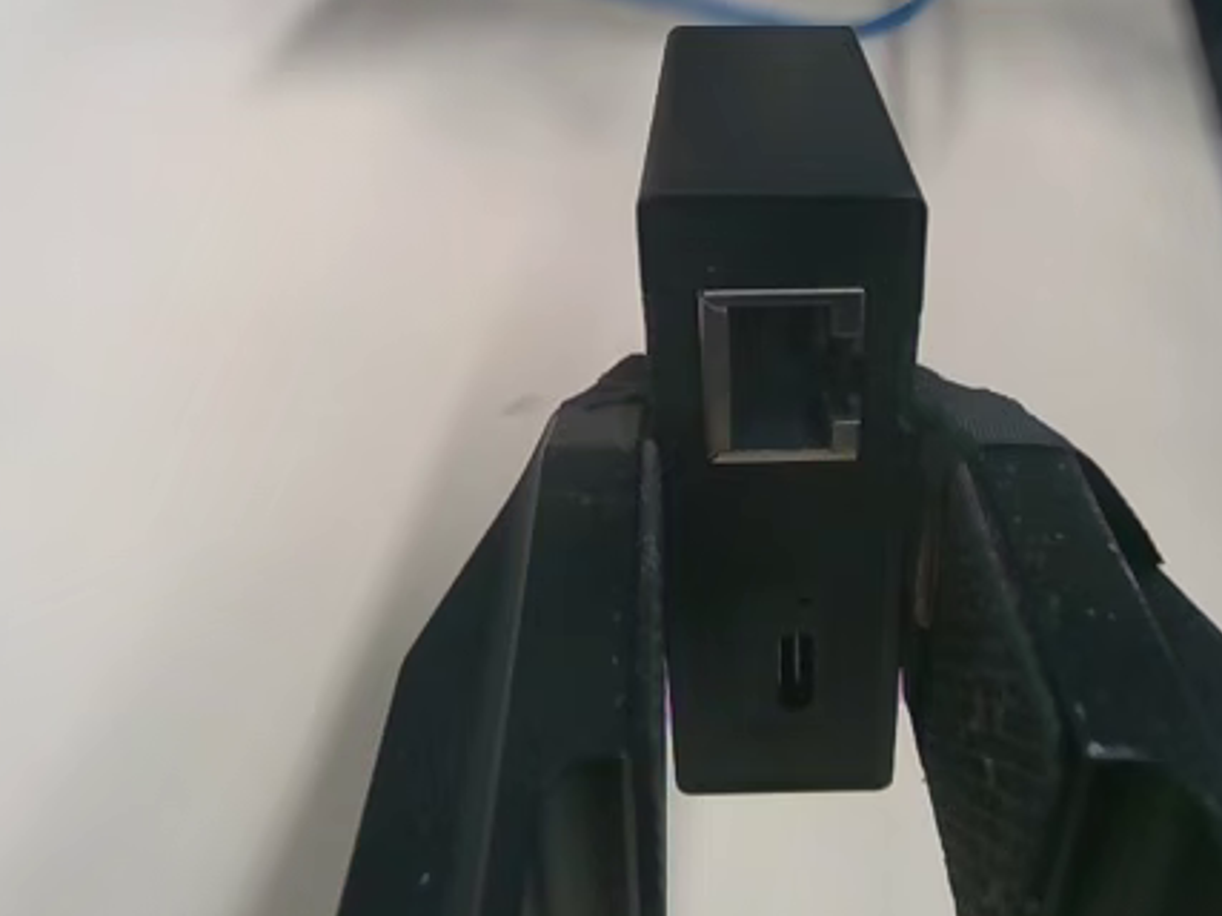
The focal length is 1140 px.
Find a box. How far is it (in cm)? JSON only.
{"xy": [779, 270], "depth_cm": 7.8}
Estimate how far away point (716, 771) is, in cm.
9.5
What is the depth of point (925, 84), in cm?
32.5
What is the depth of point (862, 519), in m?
0.083
